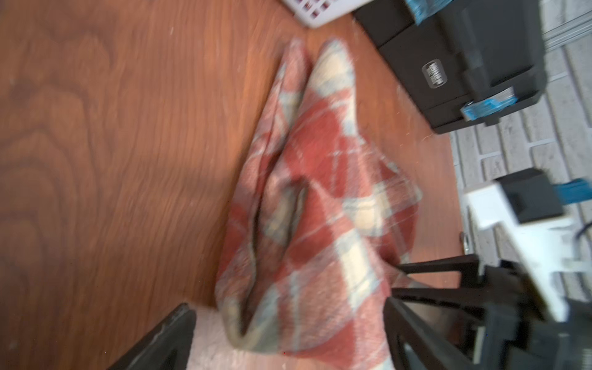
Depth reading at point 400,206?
25.3 cm.
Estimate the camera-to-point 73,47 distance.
10.4 cm.
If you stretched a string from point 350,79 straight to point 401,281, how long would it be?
18.2 cm.
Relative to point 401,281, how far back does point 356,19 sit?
11.2 cm.
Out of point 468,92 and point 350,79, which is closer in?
Point 350,79.
